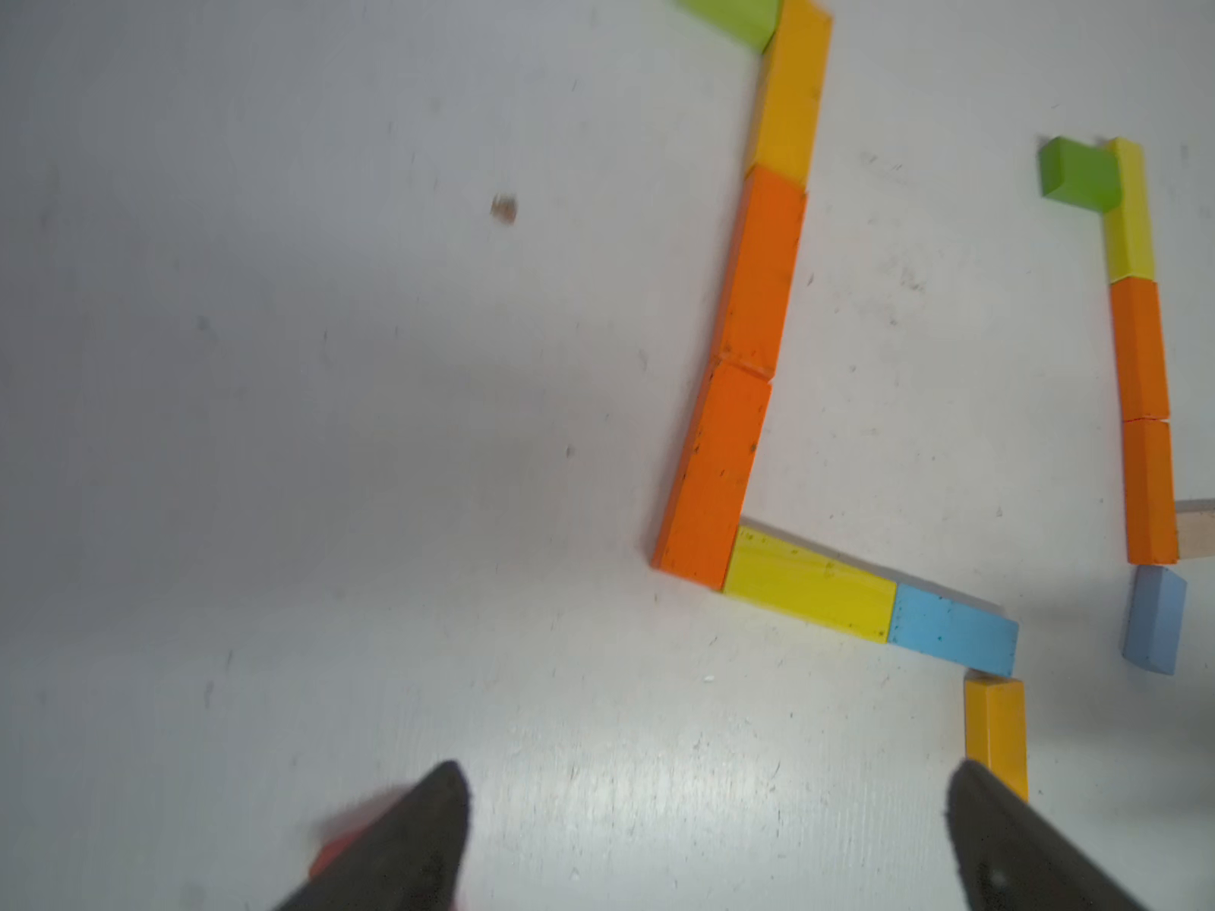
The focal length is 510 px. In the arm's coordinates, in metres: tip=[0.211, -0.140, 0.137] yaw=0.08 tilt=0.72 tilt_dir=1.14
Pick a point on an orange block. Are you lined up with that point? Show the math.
Orange block: pixel (709, 488)
Where the gripper would land, going straight down: (562, 660)
Gap right in the picture ≈ 0.057 m
Gap up in the picture ≈ 0.066 m
Picture right, in the arm's axes = (cos(yaw), sin(yaw)) = (cos(0.08), sin(0.08)) = (0.997, 0.080)
Picture up, in the arm's axes = (-sin(yaw), cos(yaw)) = (-0.080, 0.997)
Move = gap right × picture right + gap up × picture up = 0.057 × (0.997, 0.080) + 0.066 × (-0.080, 0.997) = (0.052, 0.070) m
Goal = tip + move = (0.211, -0.140) + (0.052, 0.070) = (0.263, -0.070) m
Length of the move = √(0.052² + 0.070²) = 0.087 m
Lined up (within 0.02 m)? 0.087 ≥ 0.02, so no
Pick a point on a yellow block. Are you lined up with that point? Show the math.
Yellow block: pixel (790, 580)
Where the gripper would land, going straight down: (562, 660)
Gap right in the picture ≈ 0.097 m
Gap up in the picture ≈ 0.028 m
Picture right, in the arm's axes = (cos(yaw), sin(yaw)) = (cos(0.08), sin(0.08)) = (0.997, 0.080)
Picture up, in the arm's axes = (-sin(yaw), cos(yaw)) = (-0.080, 0.997)
Move = gap right × picture right + gap up × picture up = 0.097 × (0.997, 0.080) + 0.028 × (-0.080, 0.997) = (0.094, 0.036) m
Goal = tip + move = (0.211, -0.140) + (0.094, 0.036) = (0.305, -0.104) m
Length of the move = √(0.094² + 0.036²) = 0.101 m
Lined up (within 0.02 m)? 0.101 ≥ 0.02, so no
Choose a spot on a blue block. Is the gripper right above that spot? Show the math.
Blue block: pixel (962, 634)
Where the gripper would land, going straight down: (562, 660)
Gap right in the picture ≈ 0.203 m
Gap up in the picture ≈ 0.002 m
Picture right, in the arm's axes = (cos(yaw), sin(yaw)) = (cos(0.08), sin(0.08)) = (0.997, 0.080)
Picture up, in the arm's axes = (-sin(yaw), cos(yaw)) = (-0.080, 0.997)
Move = gap right × picture right + gap up × picture up = 0.203 × (0.997, 0.080) + 0.002 × (-0.080, 0.997) = (0.202, 0.018) m
Goal = tip + move = (0.211, -0.140) + (0.202, 0.018) = (0.413, -0.122) m
Length of the move = √(0.202² + 0.018²) = 0.203 m
Lined up (within 0.02 m)? 0.203 ≥ 0.02, so no
